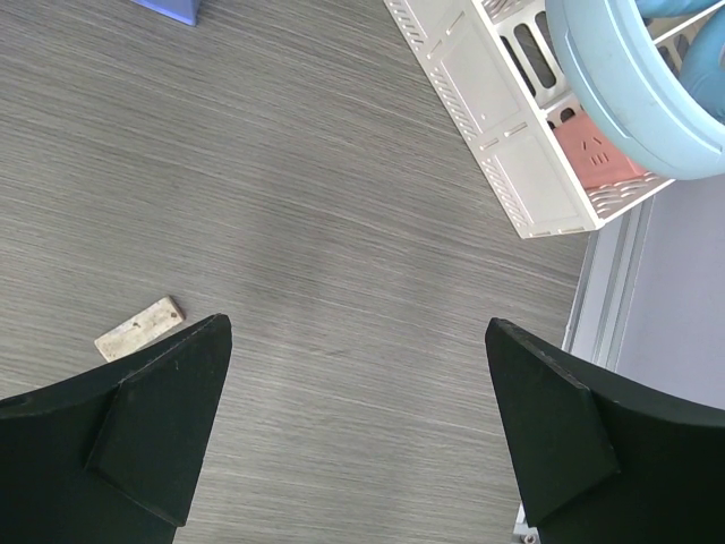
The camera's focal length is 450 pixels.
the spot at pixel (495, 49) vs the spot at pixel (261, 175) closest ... the spot at pixel (495, 49)
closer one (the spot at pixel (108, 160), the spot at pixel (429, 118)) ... the spot at pixel (108, 160)
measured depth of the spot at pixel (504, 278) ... 37 cm
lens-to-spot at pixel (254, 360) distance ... 32 cm
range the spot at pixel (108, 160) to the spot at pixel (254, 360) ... 17 cm
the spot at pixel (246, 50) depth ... 32 cm
